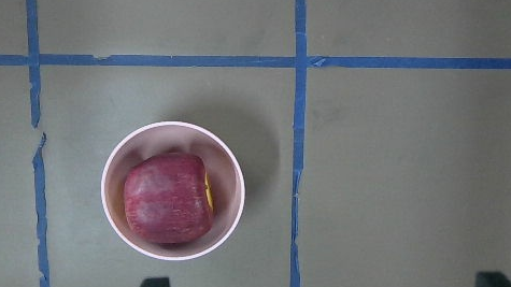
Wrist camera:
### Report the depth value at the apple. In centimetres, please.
About 39.9 centimetres

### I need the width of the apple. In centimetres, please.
About 6.7 centimetres

